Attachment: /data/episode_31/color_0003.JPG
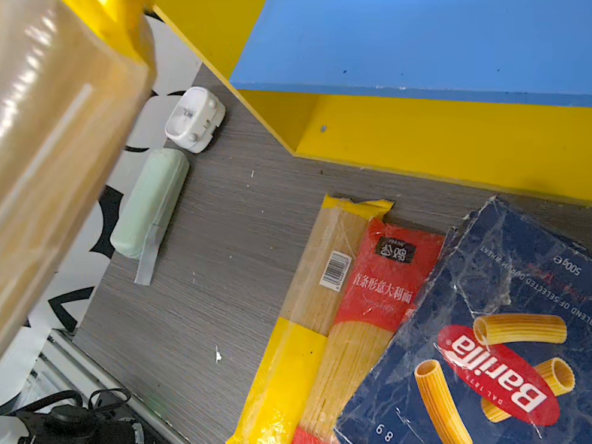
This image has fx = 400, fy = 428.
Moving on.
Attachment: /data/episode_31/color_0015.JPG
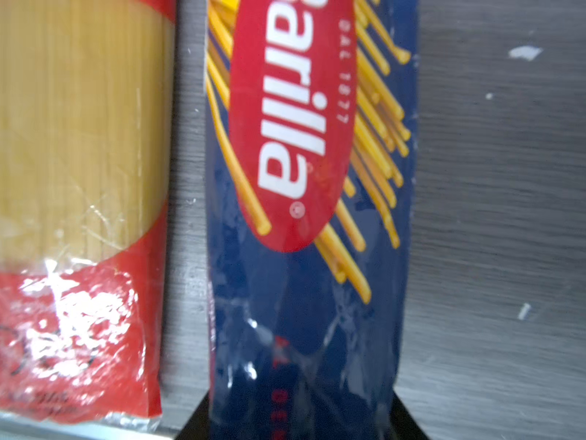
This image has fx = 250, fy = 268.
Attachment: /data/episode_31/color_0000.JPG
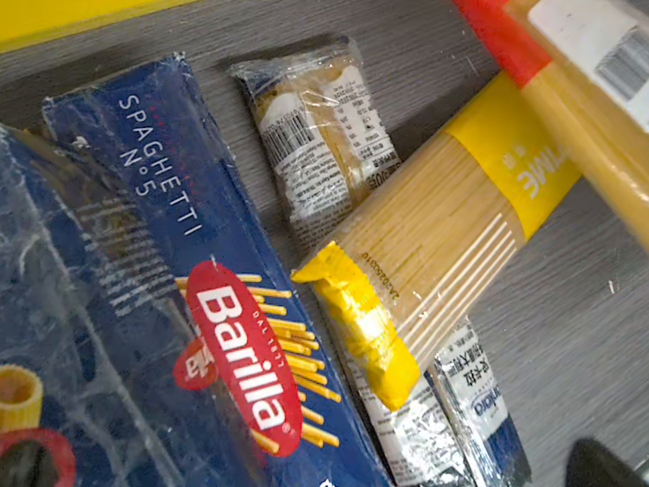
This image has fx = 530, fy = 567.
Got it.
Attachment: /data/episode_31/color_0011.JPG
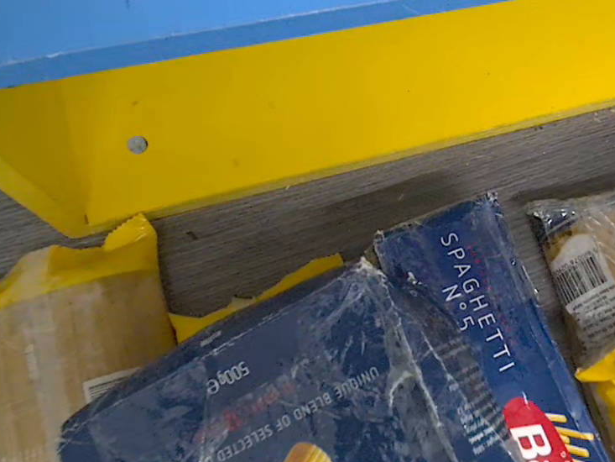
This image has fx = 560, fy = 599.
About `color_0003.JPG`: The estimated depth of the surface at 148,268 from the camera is 64 cm.
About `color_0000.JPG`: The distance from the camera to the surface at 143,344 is 17 cm.
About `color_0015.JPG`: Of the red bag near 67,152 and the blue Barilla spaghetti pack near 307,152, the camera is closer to the blue Barilla spaghetti pack.
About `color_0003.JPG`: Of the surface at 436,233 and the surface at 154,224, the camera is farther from the surface at 154,224.
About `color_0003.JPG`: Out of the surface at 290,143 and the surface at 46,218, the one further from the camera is the surface at 290,143.
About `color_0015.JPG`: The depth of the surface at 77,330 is 11 cm.
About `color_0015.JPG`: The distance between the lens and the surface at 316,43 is 6 cm.
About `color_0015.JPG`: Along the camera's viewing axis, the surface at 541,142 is 11 cm out.
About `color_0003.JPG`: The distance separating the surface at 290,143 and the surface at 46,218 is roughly 43 cm.
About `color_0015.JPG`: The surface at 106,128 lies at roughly 11 cm from the camera.
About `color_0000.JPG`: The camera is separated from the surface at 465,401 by 31 cm.
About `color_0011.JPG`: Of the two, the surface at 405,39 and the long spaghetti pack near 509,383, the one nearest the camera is the long spaghetti pack near 509,383.
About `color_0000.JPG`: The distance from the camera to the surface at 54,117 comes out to 23 cm.
